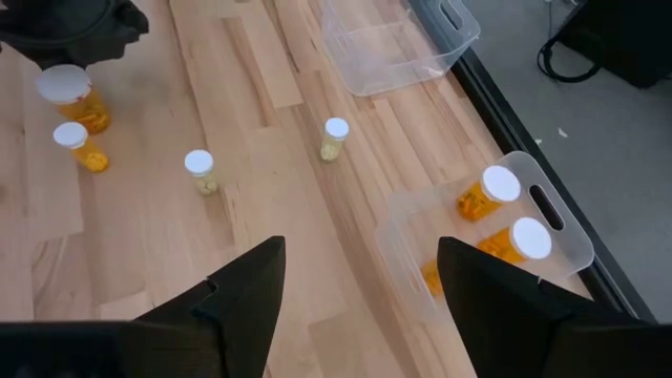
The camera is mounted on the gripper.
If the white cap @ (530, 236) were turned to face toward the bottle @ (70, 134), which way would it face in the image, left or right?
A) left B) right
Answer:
A
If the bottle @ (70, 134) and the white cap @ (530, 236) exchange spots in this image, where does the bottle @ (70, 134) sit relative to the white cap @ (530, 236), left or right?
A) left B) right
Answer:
B
